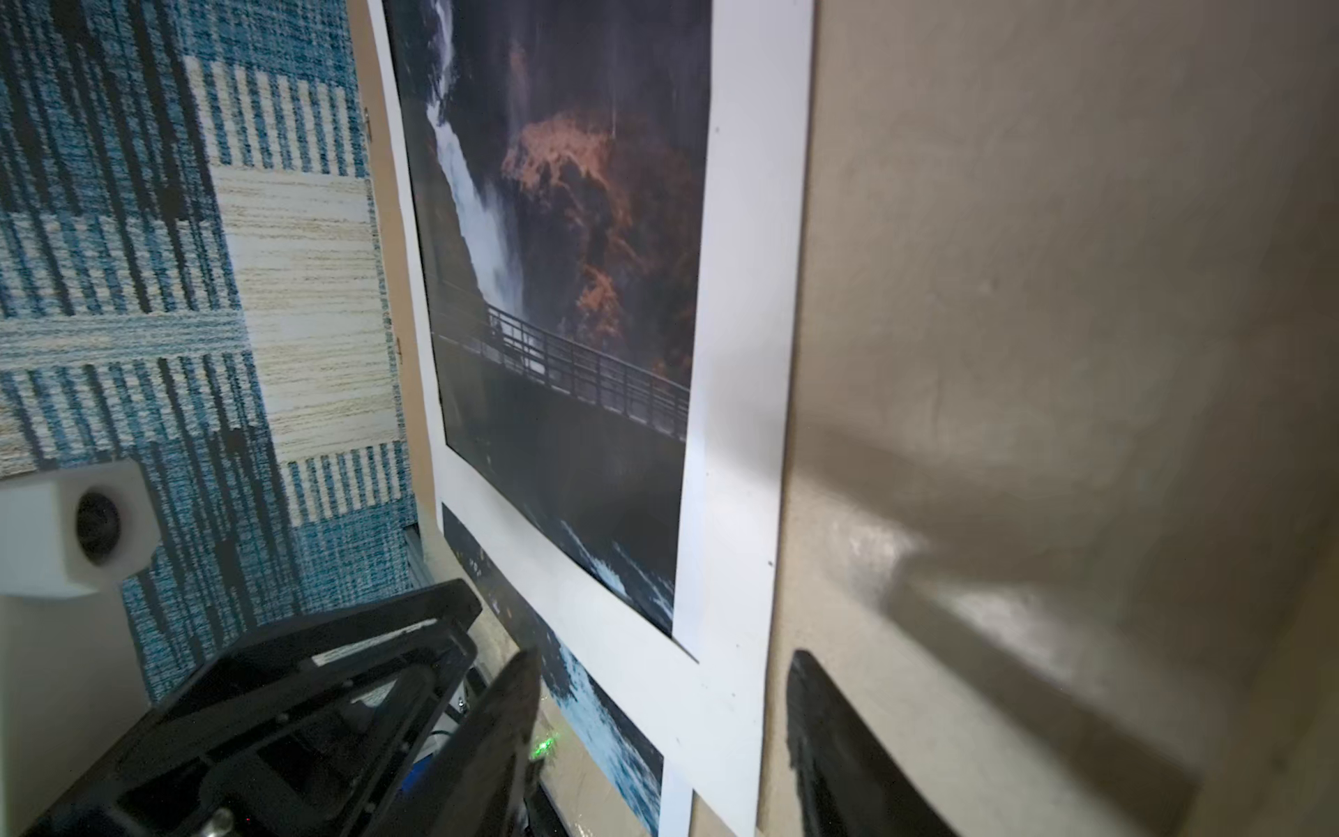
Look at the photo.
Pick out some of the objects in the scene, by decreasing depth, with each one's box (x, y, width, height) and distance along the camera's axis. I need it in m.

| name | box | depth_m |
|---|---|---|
| blue patterned rug | [0, 0, 415, 699] | 0.396 |
| white-bordered photo print | [369, 0, 443, 837] | 0.146 |

